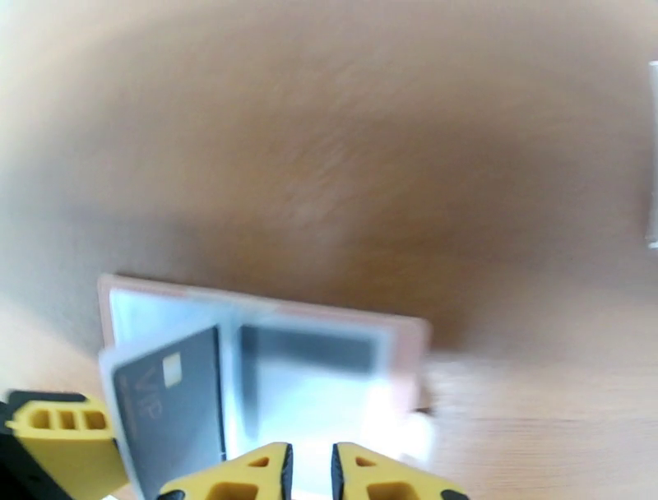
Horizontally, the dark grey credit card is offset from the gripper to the left.
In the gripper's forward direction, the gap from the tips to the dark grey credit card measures 0.4 inches.
